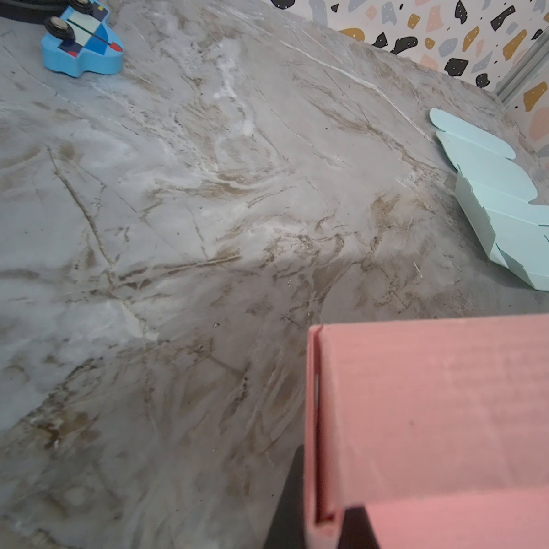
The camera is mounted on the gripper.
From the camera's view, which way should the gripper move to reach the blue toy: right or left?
left
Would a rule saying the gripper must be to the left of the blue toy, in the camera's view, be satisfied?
no
